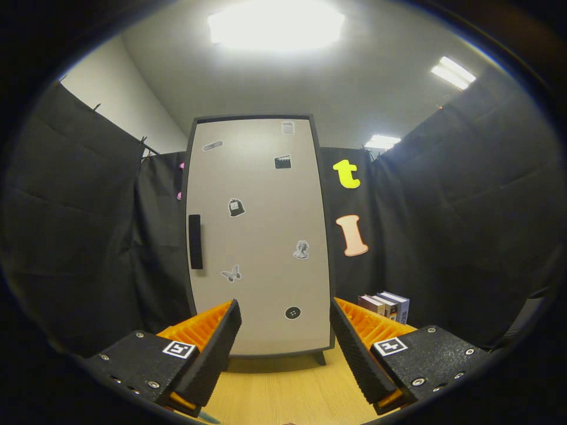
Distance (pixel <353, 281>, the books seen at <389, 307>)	797 millimetres
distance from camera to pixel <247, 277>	426 millimetres
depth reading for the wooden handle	not in frame
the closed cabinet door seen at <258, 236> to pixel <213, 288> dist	186 millimetres
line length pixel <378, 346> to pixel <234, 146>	552 millimetres
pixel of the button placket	button placket not visible
